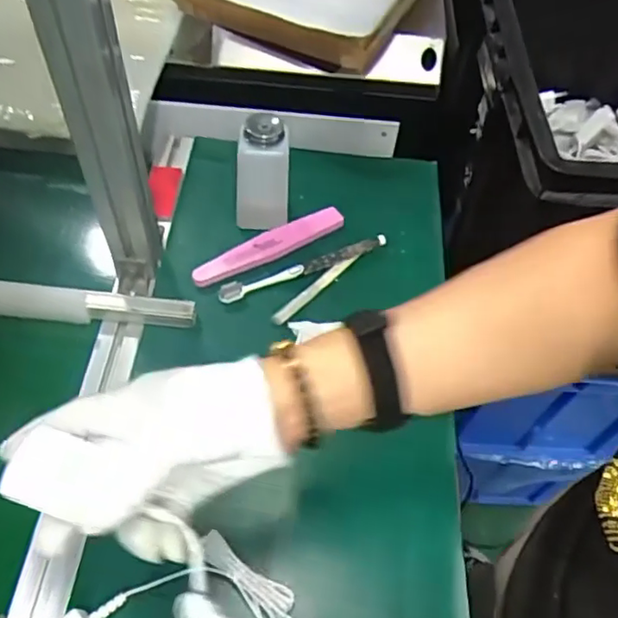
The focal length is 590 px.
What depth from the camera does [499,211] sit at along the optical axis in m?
0.791

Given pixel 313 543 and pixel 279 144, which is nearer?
pixel 313 543

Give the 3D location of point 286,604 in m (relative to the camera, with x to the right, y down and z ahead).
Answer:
(-0.017, 0.214, 0.430)

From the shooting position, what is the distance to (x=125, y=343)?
1.871 ft

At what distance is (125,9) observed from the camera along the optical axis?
76.0 cm

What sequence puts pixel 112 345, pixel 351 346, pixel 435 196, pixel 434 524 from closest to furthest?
pixel 351 346 → pixel 434 524 → pixel 112 345 → pixel 435 196

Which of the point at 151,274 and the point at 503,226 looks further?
the point at 503,226

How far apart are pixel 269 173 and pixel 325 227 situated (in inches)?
3.57

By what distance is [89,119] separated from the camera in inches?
17.63

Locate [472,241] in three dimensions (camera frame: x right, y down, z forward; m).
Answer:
(0.229, -0.095, 0.831)

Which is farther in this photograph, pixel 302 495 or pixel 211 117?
pixel 211 117

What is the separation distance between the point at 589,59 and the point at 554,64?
4.7 centimetres

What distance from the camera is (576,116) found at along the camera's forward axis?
0.817 metres

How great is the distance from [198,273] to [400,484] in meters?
0.276

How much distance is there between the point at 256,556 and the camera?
1.691 feet

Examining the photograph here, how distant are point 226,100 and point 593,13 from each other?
46.2cm

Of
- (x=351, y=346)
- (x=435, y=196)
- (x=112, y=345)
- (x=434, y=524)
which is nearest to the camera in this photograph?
(x=351, y=346)

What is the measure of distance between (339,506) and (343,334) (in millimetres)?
254

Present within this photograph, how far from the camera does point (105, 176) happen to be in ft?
1.615

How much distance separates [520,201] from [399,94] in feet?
0.686

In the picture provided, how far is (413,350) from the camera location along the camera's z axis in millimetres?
328

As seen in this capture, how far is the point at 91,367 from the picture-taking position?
0.567 m

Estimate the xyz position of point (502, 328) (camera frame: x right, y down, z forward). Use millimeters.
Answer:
(106, 11, 325)
